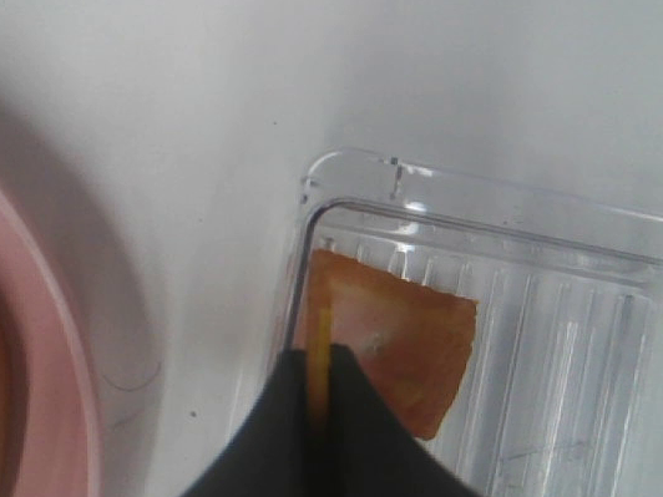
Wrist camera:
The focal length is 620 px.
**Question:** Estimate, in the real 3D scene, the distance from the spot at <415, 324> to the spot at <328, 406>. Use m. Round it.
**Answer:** Roughly 0.09 m in a straight line.

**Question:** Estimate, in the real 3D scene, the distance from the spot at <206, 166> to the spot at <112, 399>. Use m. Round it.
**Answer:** Roughly 0.07 m in a straight line.

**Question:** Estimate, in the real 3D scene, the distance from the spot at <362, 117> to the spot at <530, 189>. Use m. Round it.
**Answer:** Roughly 0.06 m in a straight line.

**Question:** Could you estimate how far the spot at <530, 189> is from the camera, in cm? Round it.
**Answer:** About 19 cm.

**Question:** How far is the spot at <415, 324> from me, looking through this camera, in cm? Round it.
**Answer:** Approximately 18 cm.

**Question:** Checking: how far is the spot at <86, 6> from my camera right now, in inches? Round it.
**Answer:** Looks like 7 in.

